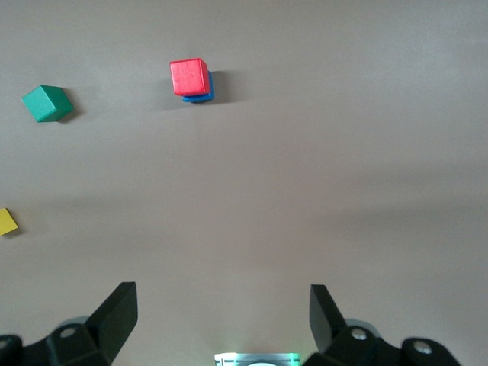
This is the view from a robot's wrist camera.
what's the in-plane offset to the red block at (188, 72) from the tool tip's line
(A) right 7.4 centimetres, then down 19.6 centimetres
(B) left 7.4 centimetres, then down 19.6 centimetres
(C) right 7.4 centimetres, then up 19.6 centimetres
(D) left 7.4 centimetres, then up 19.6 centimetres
D
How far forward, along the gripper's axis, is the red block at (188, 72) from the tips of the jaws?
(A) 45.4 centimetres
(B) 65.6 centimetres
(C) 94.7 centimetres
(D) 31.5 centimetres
D
